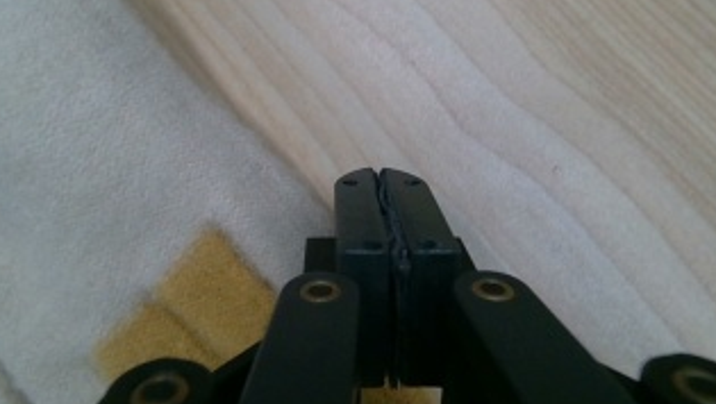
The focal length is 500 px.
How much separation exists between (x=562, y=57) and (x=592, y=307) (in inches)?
2.43

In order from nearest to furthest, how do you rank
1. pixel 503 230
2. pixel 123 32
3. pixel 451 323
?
pixel 451 323 < pixel 123 32 < pixel 503 230

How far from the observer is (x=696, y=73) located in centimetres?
12.7

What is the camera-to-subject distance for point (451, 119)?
0.401ft

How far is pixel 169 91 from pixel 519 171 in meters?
0.082

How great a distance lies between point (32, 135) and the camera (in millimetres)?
98

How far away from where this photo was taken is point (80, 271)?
9.1cm

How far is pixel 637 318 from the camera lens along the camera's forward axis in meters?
0.116

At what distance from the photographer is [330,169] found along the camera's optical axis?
119mm

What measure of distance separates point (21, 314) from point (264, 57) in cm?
7.7

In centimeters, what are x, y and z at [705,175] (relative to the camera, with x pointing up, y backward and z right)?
(0.6, -12.2, 8.4)

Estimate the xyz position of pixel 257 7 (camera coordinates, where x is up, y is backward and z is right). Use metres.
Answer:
(0.051, -0.125, -0.026)

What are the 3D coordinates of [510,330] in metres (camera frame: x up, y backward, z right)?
(-0.016, -0.063, 0.019)

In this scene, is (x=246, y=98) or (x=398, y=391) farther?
(x=246, y=98)

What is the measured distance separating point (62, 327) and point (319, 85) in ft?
0.251

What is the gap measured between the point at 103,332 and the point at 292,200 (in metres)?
0.046

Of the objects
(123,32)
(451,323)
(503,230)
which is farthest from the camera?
(503,230)

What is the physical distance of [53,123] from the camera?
4.26 inches

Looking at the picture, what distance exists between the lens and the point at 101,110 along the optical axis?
10.9cm

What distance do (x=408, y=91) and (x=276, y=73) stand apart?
0.033m

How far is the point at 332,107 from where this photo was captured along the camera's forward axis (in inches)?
4.78

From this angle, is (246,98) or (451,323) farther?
(246,98)

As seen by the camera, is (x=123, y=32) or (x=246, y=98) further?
(x=246, y=98)
